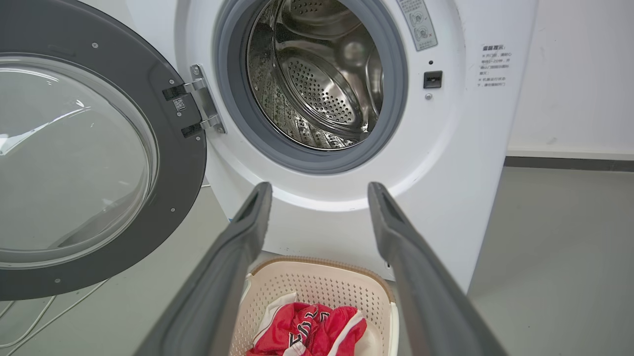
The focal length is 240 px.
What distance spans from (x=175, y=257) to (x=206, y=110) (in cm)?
59.0

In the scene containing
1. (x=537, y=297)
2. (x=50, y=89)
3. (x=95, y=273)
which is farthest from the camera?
(x=537, y=297)

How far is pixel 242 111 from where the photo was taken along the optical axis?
49.6cm

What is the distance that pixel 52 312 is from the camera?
0.723m

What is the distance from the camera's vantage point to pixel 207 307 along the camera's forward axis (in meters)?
0.061

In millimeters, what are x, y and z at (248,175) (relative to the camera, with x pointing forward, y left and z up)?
(568, 153, 3)

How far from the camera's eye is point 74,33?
32.5 centimetres

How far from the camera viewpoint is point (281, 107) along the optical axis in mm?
793

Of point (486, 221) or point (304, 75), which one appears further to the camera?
point (304, 75)

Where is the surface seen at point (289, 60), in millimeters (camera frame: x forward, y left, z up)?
(771, 80, 368)

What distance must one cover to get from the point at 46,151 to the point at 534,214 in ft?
3.586

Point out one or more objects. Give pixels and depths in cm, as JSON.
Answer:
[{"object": "metal hinge", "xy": [202, 106], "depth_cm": 48.8}]

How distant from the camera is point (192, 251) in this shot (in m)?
0.835

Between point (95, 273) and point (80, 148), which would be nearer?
point (80, 148)

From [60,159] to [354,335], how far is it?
22.50 inches

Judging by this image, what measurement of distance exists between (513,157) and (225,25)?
0.992m

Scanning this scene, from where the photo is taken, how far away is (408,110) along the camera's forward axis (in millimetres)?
360

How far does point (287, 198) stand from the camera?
55.6 cm
